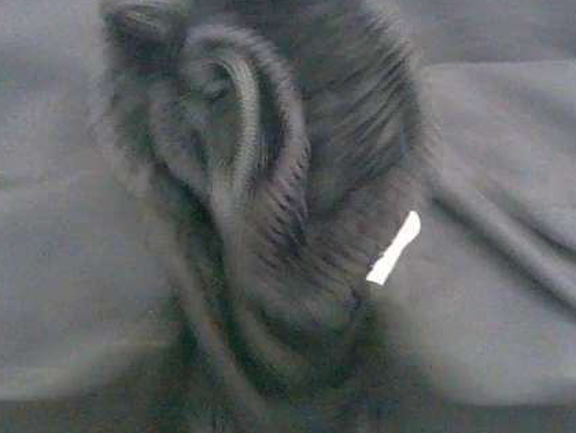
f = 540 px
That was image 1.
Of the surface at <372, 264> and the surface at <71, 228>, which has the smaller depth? the surface at <372, 264>
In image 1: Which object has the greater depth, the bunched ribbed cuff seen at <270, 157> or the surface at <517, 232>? the surface at <517, 232>
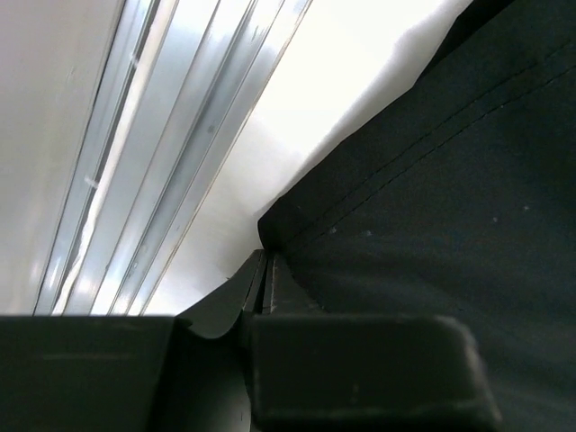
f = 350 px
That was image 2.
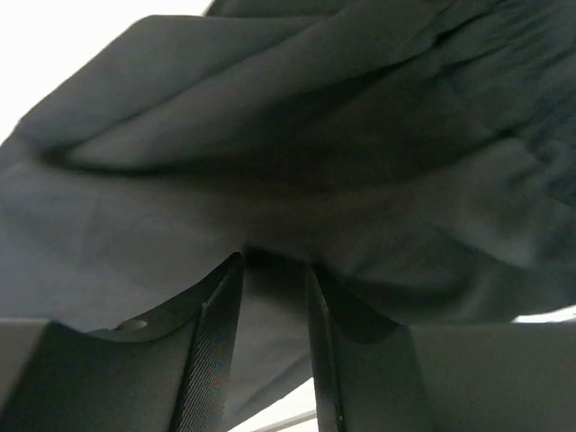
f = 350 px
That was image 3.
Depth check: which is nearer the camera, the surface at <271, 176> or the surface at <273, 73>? the surface at <273, 73>
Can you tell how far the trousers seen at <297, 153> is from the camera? around 0.132 m
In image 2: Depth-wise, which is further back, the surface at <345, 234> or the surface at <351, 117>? the surface at <345, 234>
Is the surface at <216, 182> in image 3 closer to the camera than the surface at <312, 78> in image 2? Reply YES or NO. NO
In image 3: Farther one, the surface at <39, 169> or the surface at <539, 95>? the surface at <39, 169>
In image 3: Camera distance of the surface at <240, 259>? around 0.140 m
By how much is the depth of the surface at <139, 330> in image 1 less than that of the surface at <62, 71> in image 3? 0.025 m
